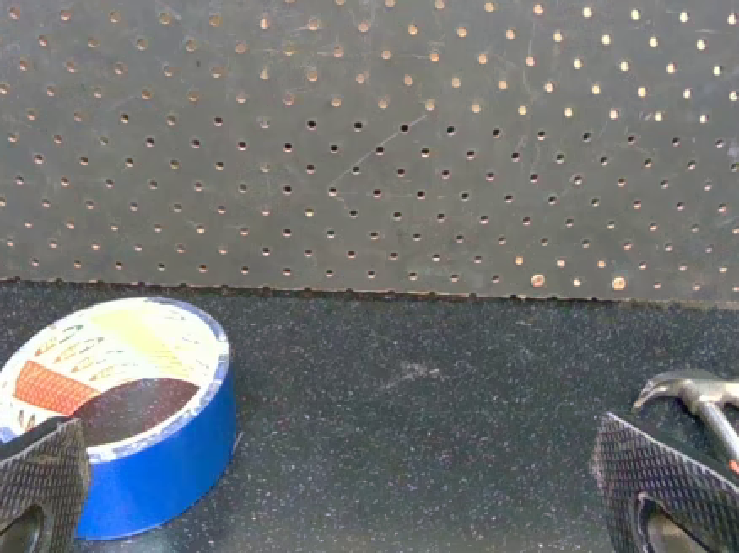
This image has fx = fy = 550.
### Is the hammer within a radius of 4 inches around the gripper fingertips?
No

### Robot, how far forward along the approach axis is the tape roll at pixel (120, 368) from your fingertips?
About 5.3 inches

### You're trying to reach the tape roll. Move left or right?
Left

### How far is the pegboard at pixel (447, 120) in front of your fingers, counting only the gripper's forward direction?
About 9.0 inches

